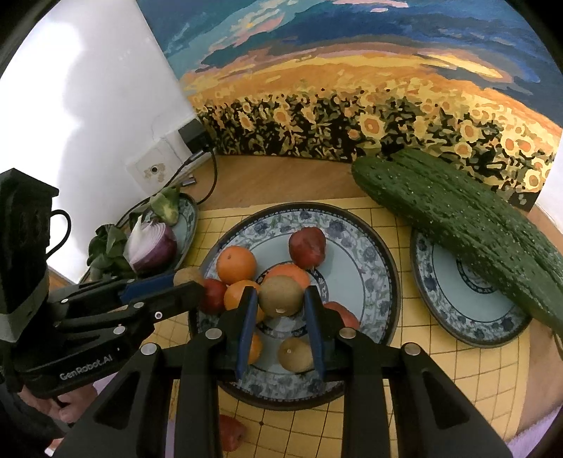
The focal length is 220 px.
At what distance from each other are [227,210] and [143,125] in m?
0.227

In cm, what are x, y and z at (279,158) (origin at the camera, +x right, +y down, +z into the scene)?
(-0.4, -11.3, 30.0)

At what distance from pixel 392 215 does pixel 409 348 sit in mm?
146

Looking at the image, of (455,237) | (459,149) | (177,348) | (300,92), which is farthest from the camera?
(300,92)

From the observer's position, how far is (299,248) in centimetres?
16.1

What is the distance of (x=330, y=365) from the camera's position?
66mm

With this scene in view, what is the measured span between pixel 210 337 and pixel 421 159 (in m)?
0.193

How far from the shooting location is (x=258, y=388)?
12.8 cm

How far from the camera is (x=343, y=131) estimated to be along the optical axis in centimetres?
21.3

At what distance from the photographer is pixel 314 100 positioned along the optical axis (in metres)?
0.197

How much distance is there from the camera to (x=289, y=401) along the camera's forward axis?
0.373 feet

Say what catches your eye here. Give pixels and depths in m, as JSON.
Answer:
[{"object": "oranges", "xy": [235, 264], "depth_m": 0.169}]

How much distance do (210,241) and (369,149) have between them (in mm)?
209

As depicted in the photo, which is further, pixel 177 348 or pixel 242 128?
pixel 242 128

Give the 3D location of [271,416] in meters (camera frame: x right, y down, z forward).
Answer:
(-0.008, 0.137, 0.121)

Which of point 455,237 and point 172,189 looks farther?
point 172,189

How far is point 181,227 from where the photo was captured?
26.8 centimetres

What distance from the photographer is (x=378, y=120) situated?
17.9cm
